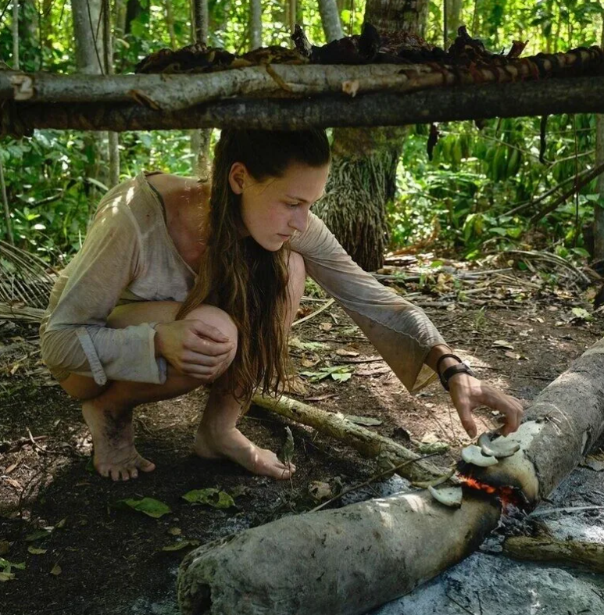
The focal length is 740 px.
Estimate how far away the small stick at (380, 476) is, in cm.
211.2
